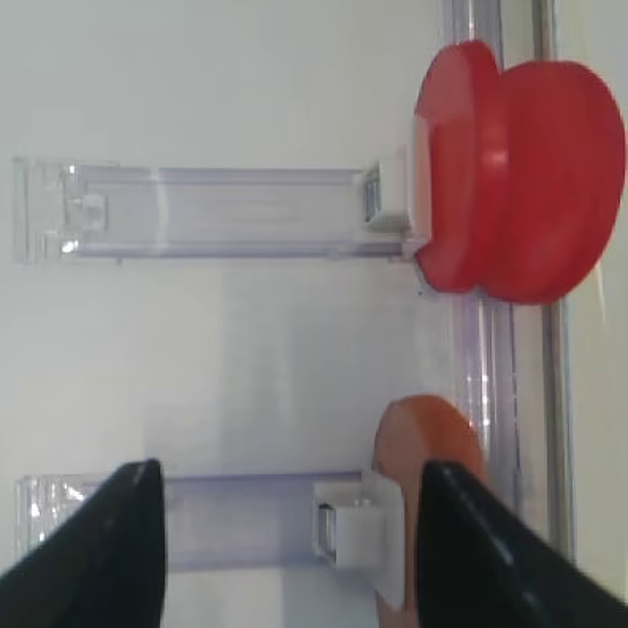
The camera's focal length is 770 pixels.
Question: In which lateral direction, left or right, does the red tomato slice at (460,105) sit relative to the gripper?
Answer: right

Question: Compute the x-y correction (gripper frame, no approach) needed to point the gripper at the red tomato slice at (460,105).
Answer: You'd move 52 millimetres to the right and 43 millimetres up.

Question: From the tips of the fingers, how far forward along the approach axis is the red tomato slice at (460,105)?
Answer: Estimated 137 millimetres.

